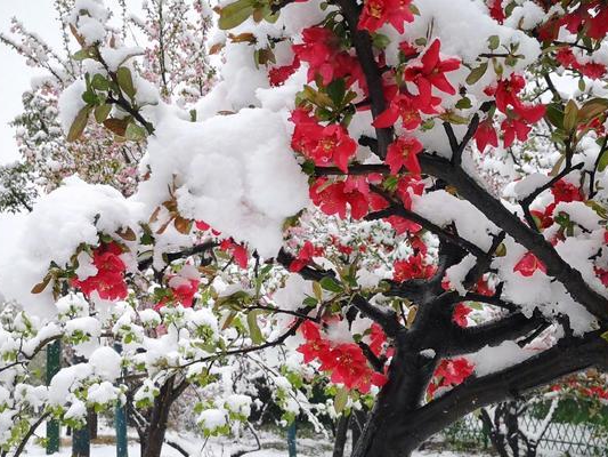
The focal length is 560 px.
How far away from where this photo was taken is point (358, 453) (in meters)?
1.63

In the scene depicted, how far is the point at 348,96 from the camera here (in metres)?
0.90

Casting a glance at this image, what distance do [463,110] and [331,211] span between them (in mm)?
317

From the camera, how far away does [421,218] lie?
1376mm

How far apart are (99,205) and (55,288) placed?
21 cm

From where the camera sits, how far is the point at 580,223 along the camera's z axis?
142 cm

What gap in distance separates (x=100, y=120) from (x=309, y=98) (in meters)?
0.41

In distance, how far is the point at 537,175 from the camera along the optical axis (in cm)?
140

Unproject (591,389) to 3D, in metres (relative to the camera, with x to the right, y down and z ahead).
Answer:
(2.74, 1.53, 5.22)

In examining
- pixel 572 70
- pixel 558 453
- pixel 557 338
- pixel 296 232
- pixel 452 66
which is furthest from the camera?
pixel 558 453

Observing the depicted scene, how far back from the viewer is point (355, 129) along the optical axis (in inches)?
41.1

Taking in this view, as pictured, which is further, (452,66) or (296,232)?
(296,232)

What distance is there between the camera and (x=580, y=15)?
1280 millimetres

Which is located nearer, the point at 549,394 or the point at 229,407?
the point at 229,407

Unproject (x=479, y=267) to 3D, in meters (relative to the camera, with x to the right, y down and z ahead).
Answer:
(0.48, 0.11, 1.51)

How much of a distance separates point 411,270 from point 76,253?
1243 mm

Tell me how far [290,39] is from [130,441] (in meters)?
12.4

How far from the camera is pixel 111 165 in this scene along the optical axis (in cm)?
594

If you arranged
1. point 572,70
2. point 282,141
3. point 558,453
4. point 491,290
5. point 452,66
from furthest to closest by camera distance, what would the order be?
point 558,453 → point 572,70 → point 491,290 → point 282,141 → point 452,66

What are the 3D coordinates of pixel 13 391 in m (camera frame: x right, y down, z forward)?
(-2.09, 1.17, 4.13)

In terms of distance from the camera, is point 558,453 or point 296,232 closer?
point 296,232

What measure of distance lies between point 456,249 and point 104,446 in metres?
11.3

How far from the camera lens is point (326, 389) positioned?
380 cm
